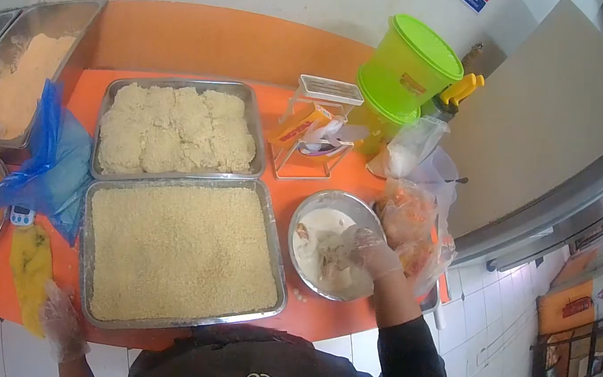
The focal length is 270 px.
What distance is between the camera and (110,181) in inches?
17.17

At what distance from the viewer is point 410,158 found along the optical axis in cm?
70.3

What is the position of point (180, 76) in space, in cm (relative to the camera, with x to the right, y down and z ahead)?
(-29.4, -27.9, 58.6)

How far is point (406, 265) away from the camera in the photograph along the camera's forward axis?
0.55 metres

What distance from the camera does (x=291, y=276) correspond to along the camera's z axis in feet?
1.78

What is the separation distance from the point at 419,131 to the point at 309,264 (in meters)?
0.42

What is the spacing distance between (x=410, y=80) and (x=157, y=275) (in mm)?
644

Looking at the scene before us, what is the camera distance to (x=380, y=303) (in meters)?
0.42

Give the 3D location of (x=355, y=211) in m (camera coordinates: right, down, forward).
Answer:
(0.128, 0.054, 0.631)

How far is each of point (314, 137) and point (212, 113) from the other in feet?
0.86

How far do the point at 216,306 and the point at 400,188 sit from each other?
0.47 meters

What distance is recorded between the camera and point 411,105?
619 millimetres

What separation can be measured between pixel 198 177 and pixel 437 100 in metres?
0.64

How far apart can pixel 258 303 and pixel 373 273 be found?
0.702 ft

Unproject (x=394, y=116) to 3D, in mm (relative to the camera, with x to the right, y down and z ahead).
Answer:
(234, -175, 631)

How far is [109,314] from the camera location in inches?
13.61

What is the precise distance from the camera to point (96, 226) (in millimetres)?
411

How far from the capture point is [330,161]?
0.69 meters
